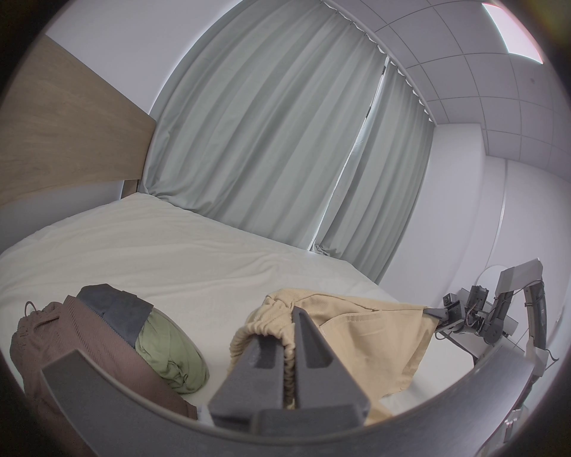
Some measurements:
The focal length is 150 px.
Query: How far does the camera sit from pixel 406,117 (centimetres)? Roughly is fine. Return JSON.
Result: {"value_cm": 131}
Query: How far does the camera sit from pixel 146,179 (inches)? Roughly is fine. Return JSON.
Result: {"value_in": 30}
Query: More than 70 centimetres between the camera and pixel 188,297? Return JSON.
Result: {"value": false}
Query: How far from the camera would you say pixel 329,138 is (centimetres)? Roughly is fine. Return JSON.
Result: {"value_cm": 113}
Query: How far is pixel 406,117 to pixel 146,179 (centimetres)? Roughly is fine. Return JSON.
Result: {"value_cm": 265}
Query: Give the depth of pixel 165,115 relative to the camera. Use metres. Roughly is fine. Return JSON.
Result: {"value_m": 0.67}
